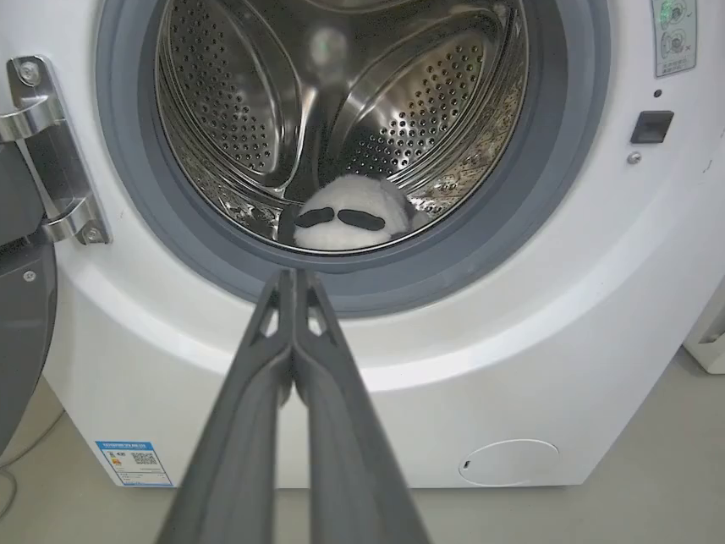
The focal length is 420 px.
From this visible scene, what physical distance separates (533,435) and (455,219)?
10.46 inches

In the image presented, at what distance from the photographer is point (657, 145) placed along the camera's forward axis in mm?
311

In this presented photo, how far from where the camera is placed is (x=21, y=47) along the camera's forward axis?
8.87 inches

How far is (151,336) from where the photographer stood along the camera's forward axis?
1.180 feet

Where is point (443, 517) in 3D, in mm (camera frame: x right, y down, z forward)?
(101, 313, 554)

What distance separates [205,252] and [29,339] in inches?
5.63

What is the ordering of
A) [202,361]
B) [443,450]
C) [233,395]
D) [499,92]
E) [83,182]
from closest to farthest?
[233,395] → [83,182] → [202,361] → [443,450] → [499,92]

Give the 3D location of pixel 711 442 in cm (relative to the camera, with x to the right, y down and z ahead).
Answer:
(50.5, 24.8, 66.4)

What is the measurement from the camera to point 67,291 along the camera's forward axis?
31.7 centimetres

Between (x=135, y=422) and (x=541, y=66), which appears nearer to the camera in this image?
(x=541, y=66)

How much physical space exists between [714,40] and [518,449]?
42.1cm

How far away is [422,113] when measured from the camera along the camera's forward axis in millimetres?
661

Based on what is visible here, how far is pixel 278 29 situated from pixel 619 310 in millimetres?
530

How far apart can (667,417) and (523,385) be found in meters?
0.421

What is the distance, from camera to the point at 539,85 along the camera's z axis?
0.312 metres

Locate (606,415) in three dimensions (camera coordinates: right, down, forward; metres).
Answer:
(0.253, 0.151, 0.475)

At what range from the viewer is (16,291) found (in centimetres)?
24.9

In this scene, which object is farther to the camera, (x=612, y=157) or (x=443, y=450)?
(x=443, y=450)

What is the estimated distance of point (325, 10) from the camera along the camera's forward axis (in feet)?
1.812

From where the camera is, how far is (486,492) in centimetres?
58.3

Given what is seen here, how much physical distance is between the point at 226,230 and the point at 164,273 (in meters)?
0.078

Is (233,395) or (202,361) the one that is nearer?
(233,395)

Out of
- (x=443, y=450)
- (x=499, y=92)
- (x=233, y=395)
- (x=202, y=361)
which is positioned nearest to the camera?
(x=233, y=395)
